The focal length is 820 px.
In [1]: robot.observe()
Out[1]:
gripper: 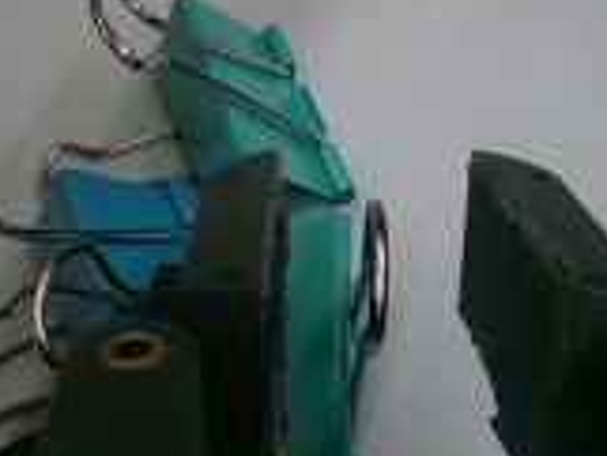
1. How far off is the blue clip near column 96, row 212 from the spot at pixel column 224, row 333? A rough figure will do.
6 cm or so.
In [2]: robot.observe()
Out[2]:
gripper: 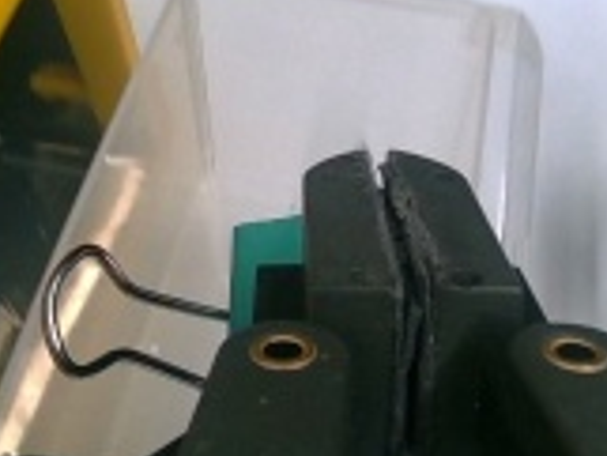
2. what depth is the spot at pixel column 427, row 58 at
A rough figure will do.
Its depth is about 18 cm.
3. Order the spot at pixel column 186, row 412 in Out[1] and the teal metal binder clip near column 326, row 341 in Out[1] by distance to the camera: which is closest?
The spot at pixel column 186, row 412 in Out[1] is nearer.
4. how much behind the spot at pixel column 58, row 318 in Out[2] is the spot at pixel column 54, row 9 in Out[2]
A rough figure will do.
The spot at pixel column 54, row 9 in Out[2] is 5 cm farther back.
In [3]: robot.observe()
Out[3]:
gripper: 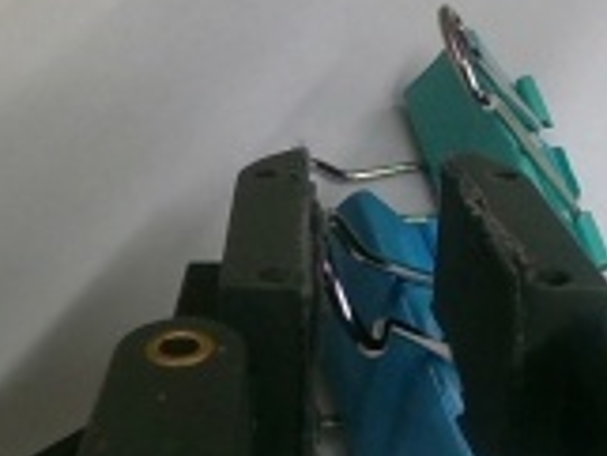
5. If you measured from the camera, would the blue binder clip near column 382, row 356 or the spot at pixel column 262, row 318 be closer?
The spot at pixel column 262, row 318, it seems.
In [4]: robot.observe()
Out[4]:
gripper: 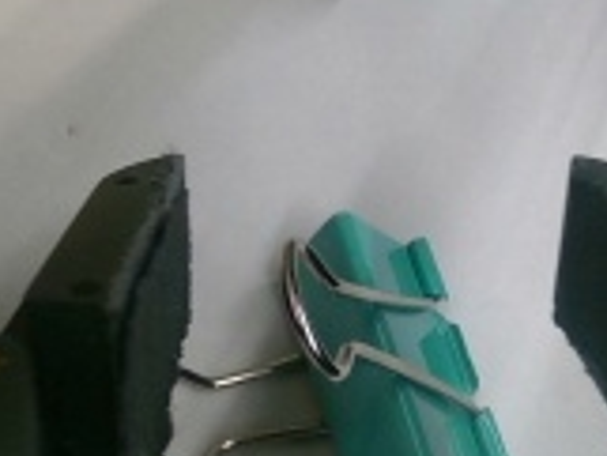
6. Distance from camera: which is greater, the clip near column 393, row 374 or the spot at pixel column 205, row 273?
Farther: the spot at pixel column 205, row 273
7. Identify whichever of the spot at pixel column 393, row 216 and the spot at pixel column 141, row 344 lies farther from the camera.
The spot at pixel column 393, row 216, I'd say.
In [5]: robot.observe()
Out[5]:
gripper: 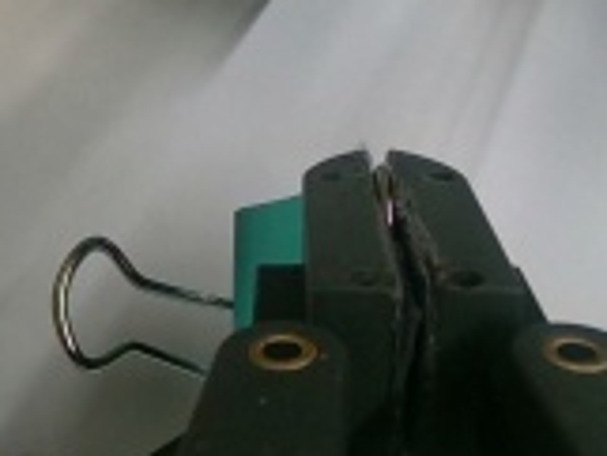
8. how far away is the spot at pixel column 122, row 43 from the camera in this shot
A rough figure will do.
The spot at pixel column 122, row 43 sits about 19 cm away.
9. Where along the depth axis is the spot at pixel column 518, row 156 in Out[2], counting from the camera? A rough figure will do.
It's roughly 15 cm from the lens.
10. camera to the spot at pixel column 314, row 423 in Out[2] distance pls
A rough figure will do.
6 cm or so.
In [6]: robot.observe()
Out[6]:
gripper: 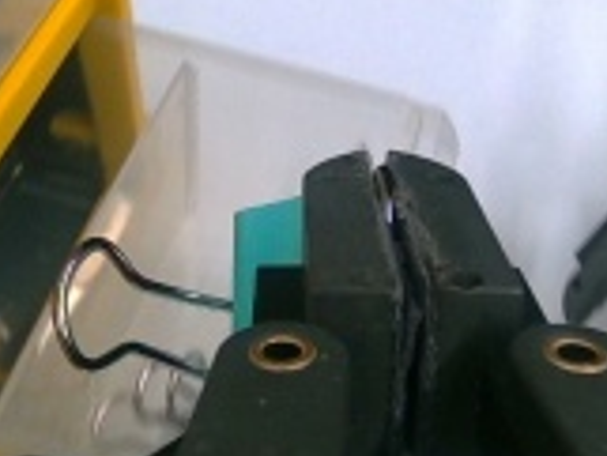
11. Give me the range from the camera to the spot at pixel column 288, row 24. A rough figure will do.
Around 38 cm.
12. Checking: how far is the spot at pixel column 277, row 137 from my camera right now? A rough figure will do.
Around 25 cm.
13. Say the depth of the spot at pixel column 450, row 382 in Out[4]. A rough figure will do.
I'd say 13 cm.
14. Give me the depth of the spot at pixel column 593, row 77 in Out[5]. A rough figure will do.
22 cm from the camera.
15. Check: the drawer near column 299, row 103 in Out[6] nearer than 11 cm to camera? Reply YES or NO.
NO.
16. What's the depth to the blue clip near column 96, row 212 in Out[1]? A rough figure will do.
It's roughly 13 cm from the lens.
